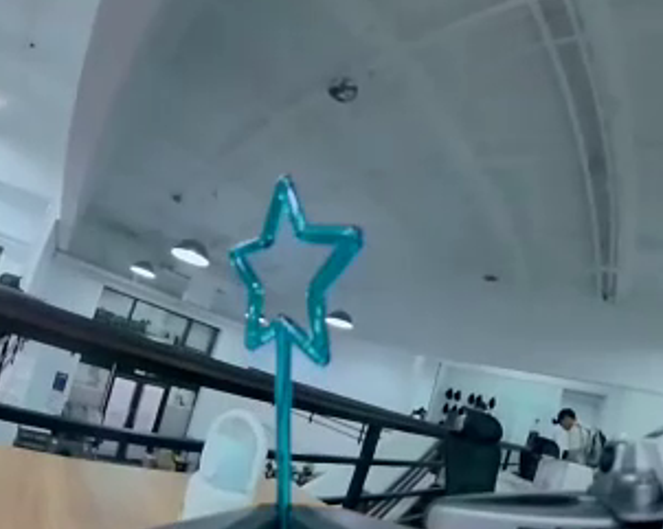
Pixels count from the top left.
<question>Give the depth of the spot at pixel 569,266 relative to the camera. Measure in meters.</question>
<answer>Approx. 4.468 meters</answer>
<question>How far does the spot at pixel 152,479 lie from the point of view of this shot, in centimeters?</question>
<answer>Approx. 48.2 centimeters</answer>
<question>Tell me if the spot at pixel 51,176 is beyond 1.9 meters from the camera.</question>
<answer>Yes</answer>
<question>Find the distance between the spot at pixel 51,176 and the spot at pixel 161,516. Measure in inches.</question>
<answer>Approx. 210.4 inches</answer>
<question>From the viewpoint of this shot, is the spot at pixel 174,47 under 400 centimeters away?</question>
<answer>Yes</answer>
